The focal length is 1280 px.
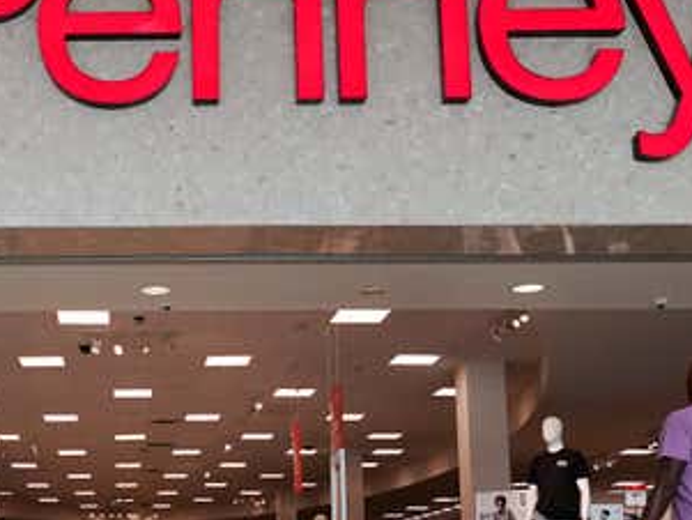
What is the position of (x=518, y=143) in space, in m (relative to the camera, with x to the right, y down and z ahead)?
(0.60, -0.41, 4.64)

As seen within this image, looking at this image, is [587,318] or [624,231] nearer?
[624,231]

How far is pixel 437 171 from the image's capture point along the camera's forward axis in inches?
181

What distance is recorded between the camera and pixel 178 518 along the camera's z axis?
39.9m

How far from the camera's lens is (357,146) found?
4562 millimetres

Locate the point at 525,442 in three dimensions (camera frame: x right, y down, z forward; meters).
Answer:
(2.69, 2.76, 19.49)

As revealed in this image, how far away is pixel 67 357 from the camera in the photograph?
13.0 metres

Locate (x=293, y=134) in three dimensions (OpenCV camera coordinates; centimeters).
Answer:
(-19, -44, 454)

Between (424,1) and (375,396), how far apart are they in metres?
11.8

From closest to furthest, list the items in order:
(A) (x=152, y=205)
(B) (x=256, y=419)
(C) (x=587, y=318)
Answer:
(A) (x=152, y=205), (C) (x=587, y=318), (B) (x=256, y=419)

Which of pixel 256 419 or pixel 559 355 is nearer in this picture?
pixel 559 355

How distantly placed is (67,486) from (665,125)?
25754 millimetres

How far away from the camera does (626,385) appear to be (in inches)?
579

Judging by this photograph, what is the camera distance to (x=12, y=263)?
5.13 metres

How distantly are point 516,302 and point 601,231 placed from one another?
6.31ft

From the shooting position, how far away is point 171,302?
602cm

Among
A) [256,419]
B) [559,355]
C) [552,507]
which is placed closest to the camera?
[552,507]

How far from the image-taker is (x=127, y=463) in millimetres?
23993

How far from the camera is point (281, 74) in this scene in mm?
4596

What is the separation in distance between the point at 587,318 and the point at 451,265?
5736 mm

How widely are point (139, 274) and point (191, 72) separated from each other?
45.8 inches

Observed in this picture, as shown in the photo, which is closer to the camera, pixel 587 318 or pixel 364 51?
pixel 364 51

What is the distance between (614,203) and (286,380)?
1044 centimetres
